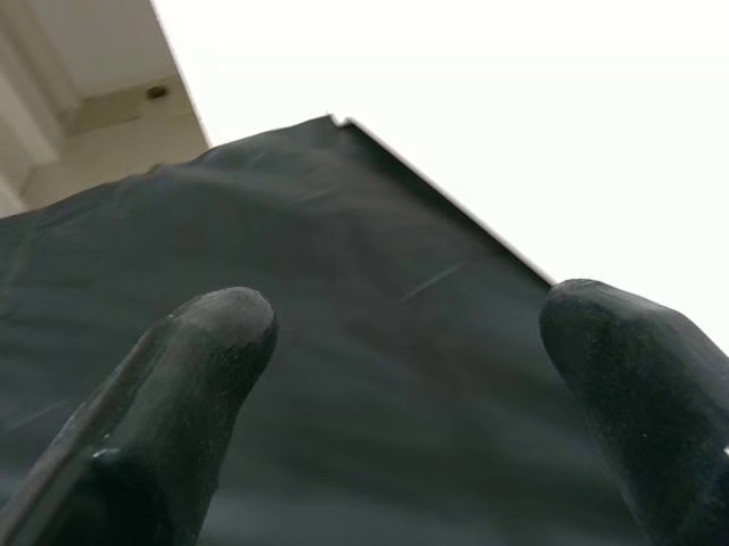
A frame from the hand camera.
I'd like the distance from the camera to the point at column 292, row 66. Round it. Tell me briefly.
I'd estimate 46 cm.
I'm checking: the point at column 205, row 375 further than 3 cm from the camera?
Yes
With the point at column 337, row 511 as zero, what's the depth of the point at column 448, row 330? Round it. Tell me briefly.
7 cm farther.
